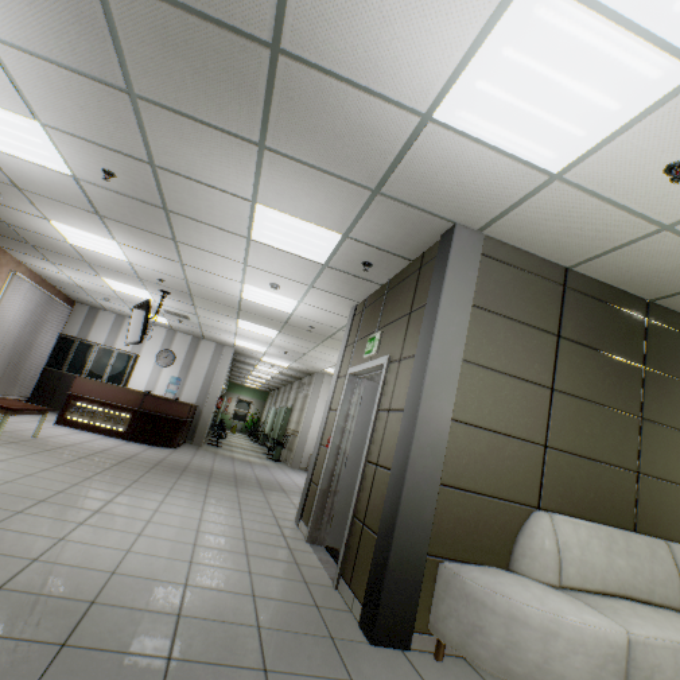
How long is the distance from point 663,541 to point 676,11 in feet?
12.9

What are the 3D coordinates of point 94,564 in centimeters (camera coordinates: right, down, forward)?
(-173, 158, 326)

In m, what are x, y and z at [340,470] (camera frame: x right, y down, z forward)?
(0.01, 1.64, 5.58)

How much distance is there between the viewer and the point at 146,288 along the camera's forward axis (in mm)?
9571

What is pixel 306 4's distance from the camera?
2.14 m

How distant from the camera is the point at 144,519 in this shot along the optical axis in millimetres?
4680

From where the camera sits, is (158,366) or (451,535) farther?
(158,366)

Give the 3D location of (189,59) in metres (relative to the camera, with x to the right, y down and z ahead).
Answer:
(-0.97, -1.82, 2.73)

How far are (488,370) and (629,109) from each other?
2098 mm

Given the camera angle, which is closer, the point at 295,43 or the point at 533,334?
the point at 295,43

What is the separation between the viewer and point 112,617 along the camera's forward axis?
2604 millimetres

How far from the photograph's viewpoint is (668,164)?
2.47 m

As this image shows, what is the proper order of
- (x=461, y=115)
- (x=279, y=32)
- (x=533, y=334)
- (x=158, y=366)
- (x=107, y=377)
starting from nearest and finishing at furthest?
1. (x=279, y=32)
2. (x=461, y=115)
3. (x=533, y=334)
4. (x=107, y=377)
5. (x=158, y=366)

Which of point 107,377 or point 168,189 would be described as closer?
point 168,189

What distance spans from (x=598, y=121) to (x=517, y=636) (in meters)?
3.08

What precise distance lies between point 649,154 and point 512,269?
1.50m

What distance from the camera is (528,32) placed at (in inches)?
77.1

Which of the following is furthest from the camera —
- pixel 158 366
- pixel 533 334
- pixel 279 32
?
pixel 158 366

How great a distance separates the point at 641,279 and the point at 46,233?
8.60m

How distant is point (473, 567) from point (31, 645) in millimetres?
2590

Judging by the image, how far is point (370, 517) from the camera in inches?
148

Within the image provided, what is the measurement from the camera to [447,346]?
353 centimetres

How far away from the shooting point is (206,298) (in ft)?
29.3
